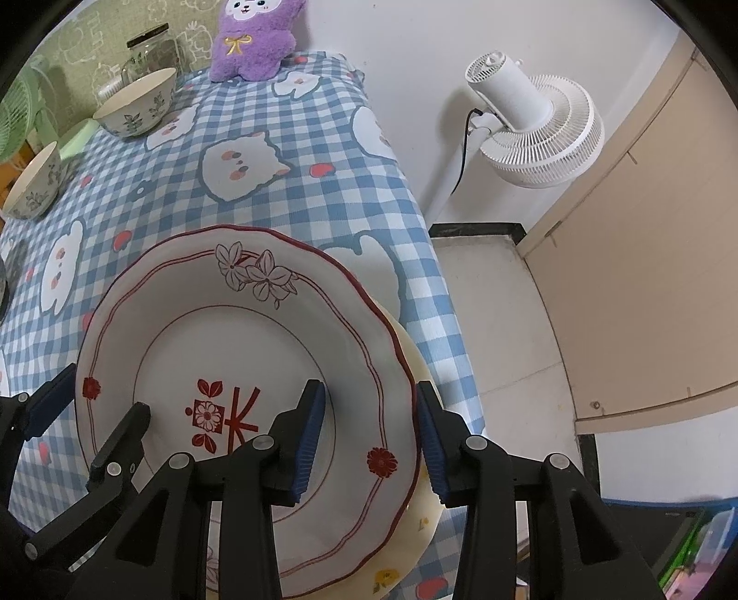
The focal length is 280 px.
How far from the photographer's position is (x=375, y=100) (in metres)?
0.489

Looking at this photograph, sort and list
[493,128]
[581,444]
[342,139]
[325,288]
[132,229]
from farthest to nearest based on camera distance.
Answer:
[581,444] → [493,128] → [342,139] → [132,229] → [325,288]

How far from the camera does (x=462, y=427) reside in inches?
3.29

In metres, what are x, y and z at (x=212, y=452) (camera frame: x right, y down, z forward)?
(-0.077, 0.067, 0.115)

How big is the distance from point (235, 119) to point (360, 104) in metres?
0.146

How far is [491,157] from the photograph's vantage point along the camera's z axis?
17.79 inches

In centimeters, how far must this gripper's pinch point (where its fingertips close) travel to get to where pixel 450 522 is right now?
10.8

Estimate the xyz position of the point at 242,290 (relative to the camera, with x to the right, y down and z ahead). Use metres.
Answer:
(-0.058, -0.012, 0.123)

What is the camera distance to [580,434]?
0.887 metres

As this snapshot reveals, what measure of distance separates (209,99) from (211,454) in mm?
416

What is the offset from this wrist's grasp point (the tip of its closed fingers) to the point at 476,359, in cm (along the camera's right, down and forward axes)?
(39.4, 11.7, 83.7)

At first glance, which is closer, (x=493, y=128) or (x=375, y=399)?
(x=375, y=399)

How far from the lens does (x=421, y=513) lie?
0.102 metres

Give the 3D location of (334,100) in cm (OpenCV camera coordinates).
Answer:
(-3.9, -25.6, 26.3)

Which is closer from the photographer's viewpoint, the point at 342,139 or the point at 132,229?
the point at 132,229

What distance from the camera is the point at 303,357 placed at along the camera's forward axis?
0.419ft

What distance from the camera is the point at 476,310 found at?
3.390 ft

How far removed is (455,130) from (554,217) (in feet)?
2.018

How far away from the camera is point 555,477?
0.056 m

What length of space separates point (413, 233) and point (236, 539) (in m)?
0.211

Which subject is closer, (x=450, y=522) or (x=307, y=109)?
(x=450, y=522)

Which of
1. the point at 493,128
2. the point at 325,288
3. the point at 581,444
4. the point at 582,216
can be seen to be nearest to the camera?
the point at 325,288

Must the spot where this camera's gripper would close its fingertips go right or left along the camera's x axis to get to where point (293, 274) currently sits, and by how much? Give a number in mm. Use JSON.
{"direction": "left", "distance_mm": 32}

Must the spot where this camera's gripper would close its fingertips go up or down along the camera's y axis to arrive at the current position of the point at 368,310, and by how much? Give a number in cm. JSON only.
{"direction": "up", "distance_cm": 3.9}

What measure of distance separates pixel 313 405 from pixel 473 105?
74.2cm

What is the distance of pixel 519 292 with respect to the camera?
1092 mm

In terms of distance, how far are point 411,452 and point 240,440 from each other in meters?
0.081
